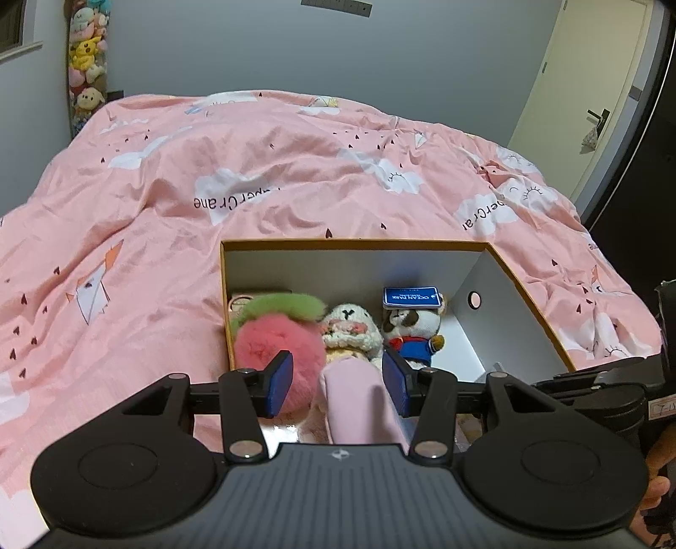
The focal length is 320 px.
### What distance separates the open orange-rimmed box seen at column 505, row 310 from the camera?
12.8 inches

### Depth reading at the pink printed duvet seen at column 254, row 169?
20.2 inches

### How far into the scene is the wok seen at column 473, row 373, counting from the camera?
I can't answer that: there isn't a wok in the photo.

